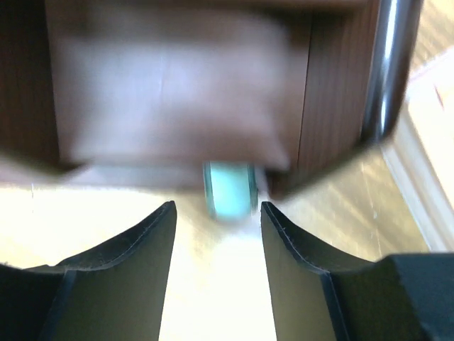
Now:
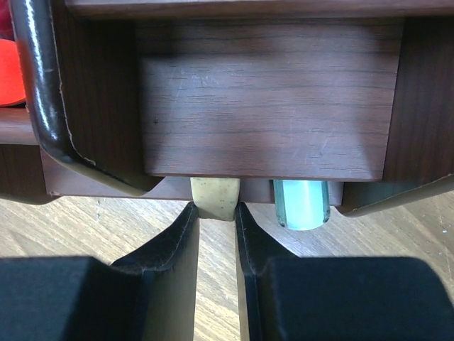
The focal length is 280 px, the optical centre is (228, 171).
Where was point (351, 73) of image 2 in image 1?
[266, 62]
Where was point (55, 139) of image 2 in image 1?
out of view
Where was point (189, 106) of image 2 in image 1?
[108, 89]
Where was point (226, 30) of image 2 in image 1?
[142, 14]
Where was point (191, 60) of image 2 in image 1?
[107, 42]
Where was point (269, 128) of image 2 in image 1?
[189, 113]
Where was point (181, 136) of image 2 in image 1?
[101, 120]
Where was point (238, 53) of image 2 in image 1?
[156, 38]
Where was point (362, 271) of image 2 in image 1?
on the gripper
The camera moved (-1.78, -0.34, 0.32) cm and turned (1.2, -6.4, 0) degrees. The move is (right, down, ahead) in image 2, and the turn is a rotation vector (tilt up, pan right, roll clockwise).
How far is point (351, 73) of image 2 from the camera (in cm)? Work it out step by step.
Same point in image 1: (266, 62)
Lens distortion: small
Corrected for the turn = (266, 62) rotated by (-1.2, 6.4, 0) degrees = (298, 66)
Shift in x = 298 - 351 = -53 px
Pixels from centre = 298 - 228 = 70 px
Depth = (focal length * move right - pixels from centre * move ahead) / shift = (280 * (-1.78) - 70 * 0.32) / (-53) = (-498.4 - 22.4) / (-53) = -520.8 / (-53) = 9.8 cm
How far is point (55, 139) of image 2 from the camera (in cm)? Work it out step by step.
Same point in image 1: out of view, so can't triangulate
Depth by eye ~ 6.4 cm
